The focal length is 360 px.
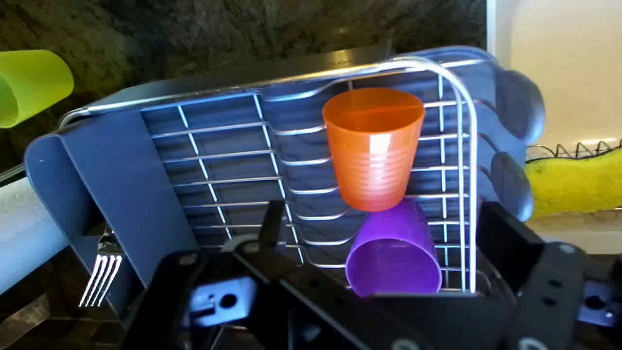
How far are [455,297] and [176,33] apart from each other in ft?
1.25

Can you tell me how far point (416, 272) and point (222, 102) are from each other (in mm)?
242

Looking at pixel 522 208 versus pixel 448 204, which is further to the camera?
pixel 448 204

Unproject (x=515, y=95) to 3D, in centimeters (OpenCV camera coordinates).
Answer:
(12.4, -5.0, 21.7)

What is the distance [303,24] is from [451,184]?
207 mm

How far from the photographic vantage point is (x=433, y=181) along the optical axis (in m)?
0.34

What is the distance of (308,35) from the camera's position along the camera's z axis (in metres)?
0.35

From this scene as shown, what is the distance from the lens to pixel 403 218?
305 millimetres

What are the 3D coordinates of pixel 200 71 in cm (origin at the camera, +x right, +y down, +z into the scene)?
(-12.3, -11.5, 39.0)

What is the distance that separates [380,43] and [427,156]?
0.11 meters

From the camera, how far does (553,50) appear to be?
1.041 feet

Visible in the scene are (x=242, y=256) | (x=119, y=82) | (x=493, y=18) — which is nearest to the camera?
(x=242, y=256)

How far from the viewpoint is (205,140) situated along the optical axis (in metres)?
0.38

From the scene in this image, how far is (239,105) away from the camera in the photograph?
34.6cm

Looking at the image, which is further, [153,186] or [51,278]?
[51,278]

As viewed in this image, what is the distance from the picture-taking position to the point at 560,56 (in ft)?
1.04

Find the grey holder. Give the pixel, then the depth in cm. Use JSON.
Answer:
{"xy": [136, 194], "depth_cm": 34.9}

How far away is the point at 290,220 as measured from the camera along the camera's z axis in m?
0.39
